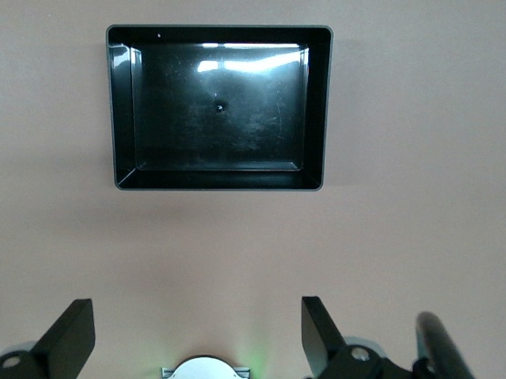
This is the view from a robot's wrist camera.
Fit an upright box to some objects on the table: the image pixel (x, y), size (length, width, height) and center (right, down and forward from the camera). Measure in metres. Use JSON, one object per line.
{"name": "black plastic tray", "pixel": [193, 107], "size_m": [0.329, 0.249, 0.078], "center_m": [-0.053, -0.131, 0.571]}

